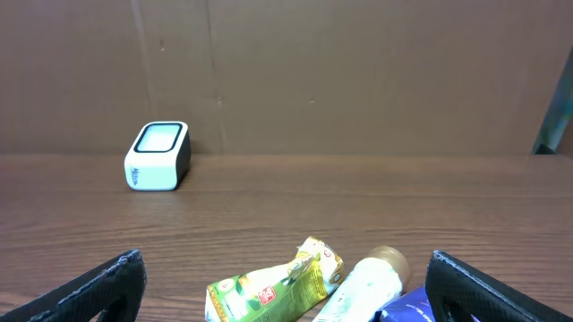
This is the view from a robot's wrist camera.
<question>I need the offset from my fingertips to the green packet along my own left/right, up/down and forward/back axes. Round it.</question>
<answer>1cm left, 14cm down, 11cm forward</answer>
